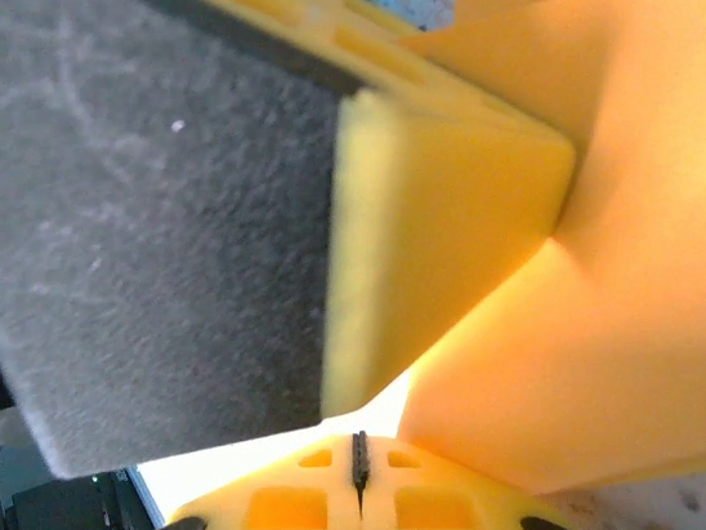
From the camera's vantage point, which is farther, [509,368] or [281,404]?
[509,368]

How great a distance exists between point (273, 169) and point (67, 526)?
39.3cm

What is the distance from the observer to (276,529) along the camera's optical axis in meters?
0.07

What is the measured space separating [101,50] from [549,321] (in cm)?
6.4

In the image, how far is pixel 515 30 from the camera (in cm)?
6.7

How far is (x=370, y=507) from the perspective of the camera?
6.4 cm

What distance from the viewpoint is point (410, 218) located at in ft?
0.13

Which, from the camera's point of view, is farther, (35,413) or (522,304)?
(522,304)

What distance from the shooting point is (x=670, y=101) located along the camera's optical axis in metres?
0.06

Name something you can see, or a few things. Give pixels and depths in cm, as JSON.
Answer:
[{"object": "paper", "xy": [662, 285], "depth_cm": 5.9}]

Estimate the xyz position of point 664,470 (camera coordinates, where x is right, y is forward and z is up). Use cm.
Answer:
(3.9, 6.2, -2.6)

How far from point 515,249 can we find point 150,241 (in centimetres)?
4.2

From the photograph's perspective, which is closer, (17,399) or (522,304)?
(17,399)

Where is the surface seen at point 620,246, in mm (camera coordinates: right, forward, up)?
(33, 63, 2)

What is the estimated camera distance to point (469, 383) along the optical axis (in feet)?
0.28

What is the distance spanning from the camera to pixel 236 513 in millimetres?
63

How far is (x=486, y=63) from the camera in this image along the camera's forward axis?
0.226 feet

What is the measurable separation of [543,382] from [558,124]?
3.7 centimetres
